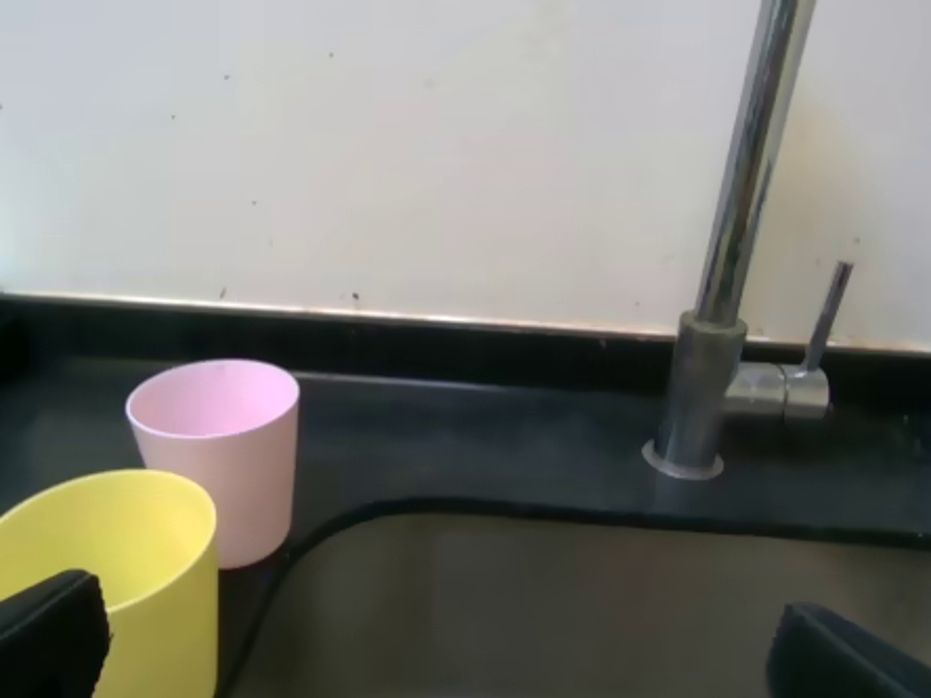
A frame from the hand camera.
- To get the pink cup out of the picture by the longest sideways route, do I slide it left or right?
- Right.
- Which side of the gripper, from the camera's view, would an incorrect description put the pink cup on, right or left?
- Right.
